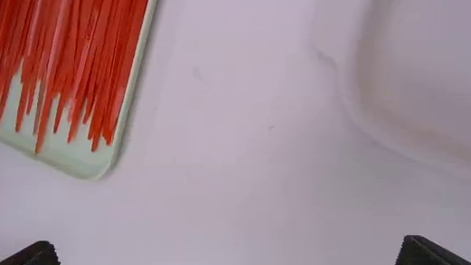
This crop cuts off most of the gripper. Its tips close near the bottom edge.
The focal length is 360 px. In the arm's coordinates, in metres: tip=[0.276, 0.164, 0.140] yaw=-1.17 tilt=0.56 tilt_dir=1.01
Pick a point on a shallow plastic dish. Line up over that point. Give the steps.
Shallow plastic dish: at (441, 71)
Where the gripper would land: (310, 175)
Error right in the image ≈ 0.085 m
Error up in the image ≈ 0.069 m
Image right, in the arm's axes = (cos(yaw), sin(yaw)) = (cos(-1.17), sin(-1.17)) = (0.390, -0.921)
Image up, in the arm's axes = (-sin(yaw), cos(yaw)) = (0.921, 0.390)
Move = error right · image right + error up · image up = 0.085 · (0.390, -0.921) + 0.069 · (0.921, 0.390) = (0.097, -0.051) m
New position = tip + move = (0.276, 0.164) + (0.097, -0.051) = (0.373, 0.113) m
Distance to move = √(0.097² + (-0.051)²) = 0.110 m
Lined up to begin with (within 0.02 m)? 0.110 ≥ 0.02, so no
